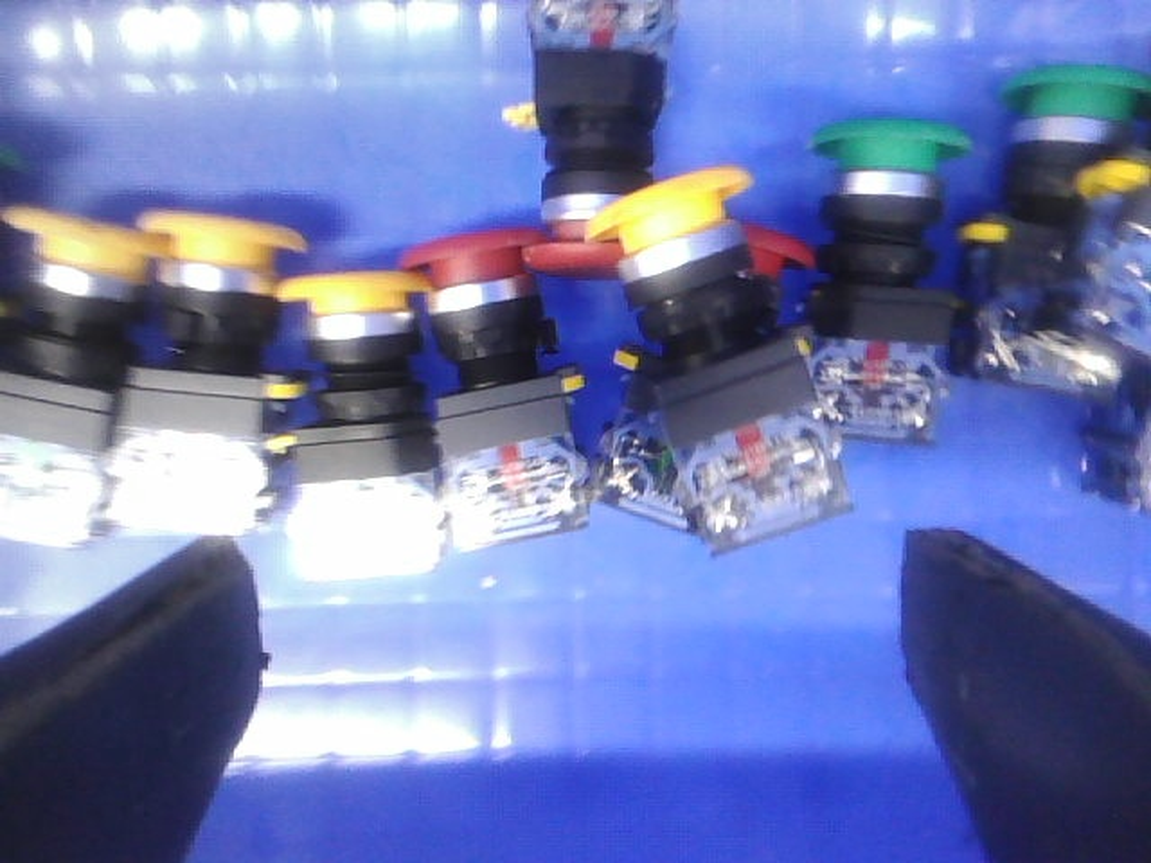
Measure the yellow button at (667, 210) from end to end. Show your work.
Actual span ≈ 3.8 cm
Edges: (589, 239), (751, 180)
Span in pixels = √((751 − 589)² + (239 − 180)²) = 172 px
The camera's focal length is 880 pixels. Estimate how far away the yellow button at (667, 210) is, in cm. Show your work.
Distance from the camera = focal length × actual span ÷ span in pixels = 880 × 3.8 ÷ 172 = 19.4 cm
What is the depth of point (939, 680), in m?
0.094
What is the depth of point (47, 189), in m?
0.245
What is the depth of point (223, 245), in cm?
21.3
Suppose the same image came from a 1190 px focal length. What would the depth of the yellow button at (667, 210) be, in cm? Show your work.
Distance from the camera = focal length × actual span ÷ span in pixels = 1190 × 3.8 ÷ 172 = 26.3 cm
